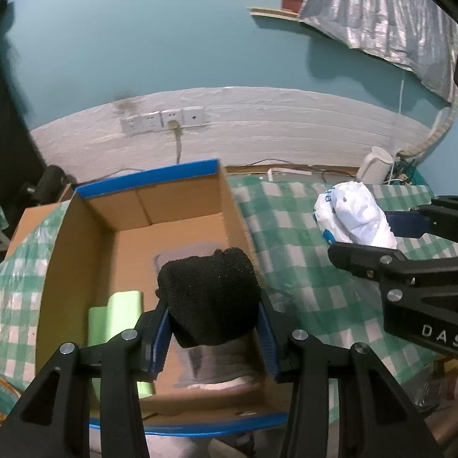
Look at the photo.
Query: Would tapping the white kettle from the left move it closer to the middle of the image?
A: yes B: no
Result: B
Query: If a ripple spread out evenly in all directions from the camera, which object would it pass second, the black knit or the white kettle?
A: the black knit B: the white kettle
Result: B
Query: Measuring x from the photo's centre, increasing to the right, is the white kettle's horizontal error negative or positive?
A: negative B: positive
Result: B
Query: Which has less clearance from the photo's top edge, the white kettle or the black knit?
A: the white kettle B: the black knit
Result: A
